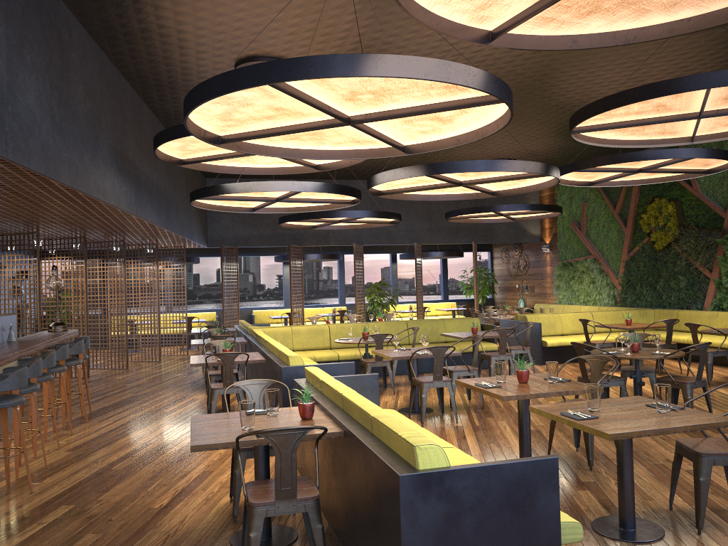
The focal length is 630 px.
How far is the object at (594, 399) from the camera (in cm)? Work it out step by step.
Opposite edges: (593, 383), (593, 412)
True size ~ 19.1 cm
Size in the image = 412 - 383 = 29 px
Depth = focal length * true size / size in the image = 630 * 19.1 / 29 = 414.9 cm
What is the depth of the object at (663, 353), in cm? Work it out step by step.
Opposite edges: (651, 353), (672, 352)
True size ~ 23.8 cm
Size in the image = sqrt((672 - 651)**2 + (353 - 352)**2) = 21 px
Depth = focal length * true size / size in the image = 630 * 23.8 / 21 = 714.0 cm
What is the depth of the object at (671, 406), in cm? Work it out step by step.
Opposite edges: (646, 405), (685, 408)
True size ~ 26.2 cm
Size in the image = sqrt((685 - 646)**2 + (408 - 405)**2) = 39 px
Depth = focal length * true size / size in the image = 630 * 26.2 / 39 = 423.2 cm
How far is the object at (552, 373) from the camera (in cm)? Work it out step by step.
Opposite edges: (551, 361), (551, 383)
True size ~ 18.6 cm
Size in the image = 383 - 361 = 22 px
Depth = focal length * true size / size in the image = 630 * 18.6 / 22 = 532.6 cm
